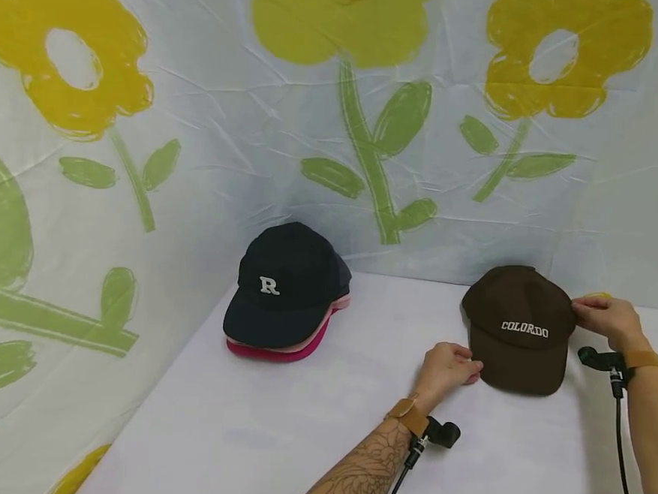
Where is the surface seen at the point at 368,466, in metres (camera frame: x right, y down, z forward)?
(0.044, 0.271, 0.383)

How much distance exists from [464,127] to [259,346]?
0.503 metres

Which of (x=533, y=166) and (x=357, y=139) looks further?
(x=357, y=139)

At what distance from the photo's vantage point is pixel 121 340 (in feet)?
1.829

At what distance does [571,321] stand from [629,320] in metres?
0.102

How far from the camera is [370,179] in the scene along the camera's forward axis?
2.018 feet

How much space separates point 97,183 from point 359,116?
36.0 centimetres

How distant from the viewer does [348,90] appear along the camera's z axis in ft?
1.669

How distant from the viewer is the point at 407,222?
0.642 metres

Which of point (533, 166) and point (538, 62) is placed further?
point (533, 166)

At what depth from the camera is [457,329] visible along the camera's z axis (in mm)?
631

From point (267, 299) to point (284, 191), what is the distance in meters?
0.226

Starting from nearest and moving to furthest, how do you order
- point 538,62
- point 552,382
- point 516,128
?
point 538,62 < point 516,128 < point 552,382

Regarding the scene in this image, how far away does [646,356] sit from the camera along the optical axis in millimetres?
394

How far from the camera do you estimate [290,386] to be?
1.948 ft

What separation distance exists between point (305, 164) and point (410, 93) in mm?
220

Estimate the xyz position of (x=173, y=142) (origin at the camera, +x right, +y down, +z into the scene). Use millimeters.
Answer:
(-226, -172, 575)

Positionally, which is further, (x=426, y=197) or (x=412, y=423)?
(x=426, y=197)

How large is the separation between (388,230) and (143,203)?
39.7cm

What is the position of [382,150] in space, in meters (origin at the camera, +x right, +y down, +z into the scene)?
(0.087, -0.174, 0.567)

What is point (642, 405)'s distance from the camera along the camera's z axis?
13.92 inches

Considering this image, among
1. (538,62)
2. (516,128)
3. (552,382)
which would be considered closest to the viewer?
(538,62)

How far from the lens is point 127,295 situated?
22.19 inches
